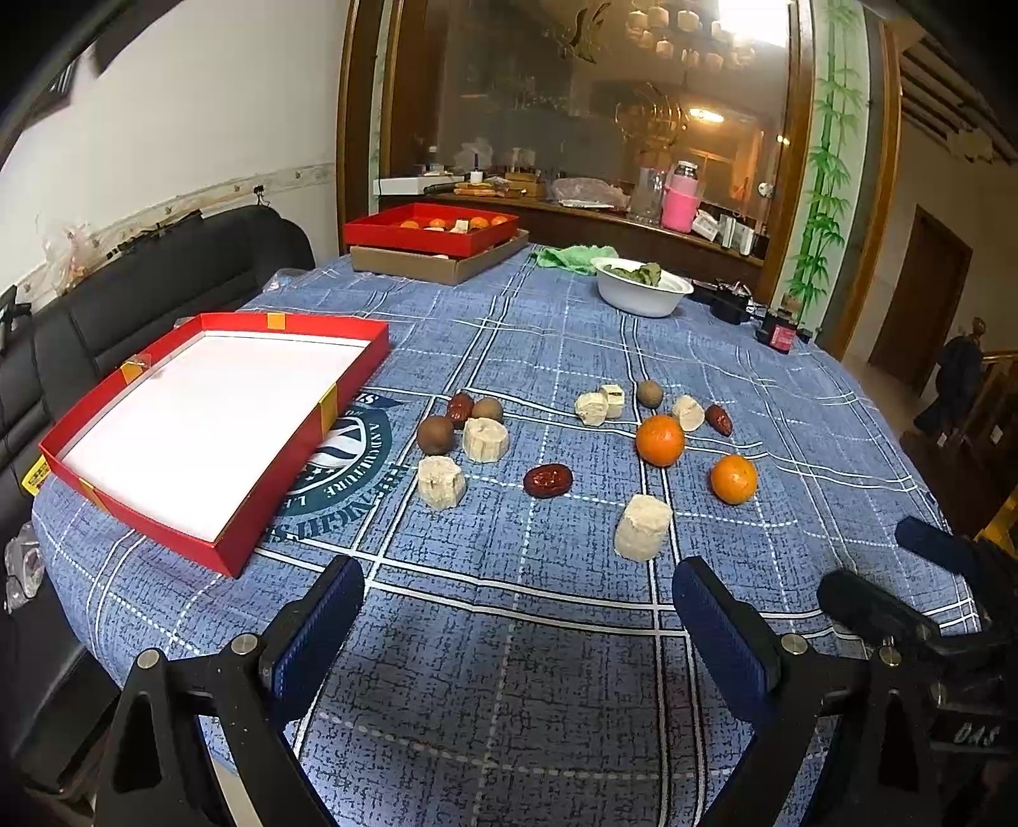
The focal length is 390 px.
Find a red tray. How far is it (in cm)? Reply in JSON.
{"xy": [376, 231], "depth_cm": 52.2}
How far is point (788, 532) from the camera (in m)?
0.211
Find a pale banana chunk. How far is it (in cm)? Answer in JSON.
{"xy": [439, 478], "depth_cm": 21.1}
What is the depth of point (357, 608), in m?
0.097
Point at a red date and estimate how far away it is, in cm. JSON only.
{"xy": [546, 481], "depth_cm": 22.2}
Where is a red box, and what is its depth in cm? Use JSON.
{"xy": [373, 343], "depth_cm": 30.8}
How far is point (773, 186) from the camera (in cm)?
67.5
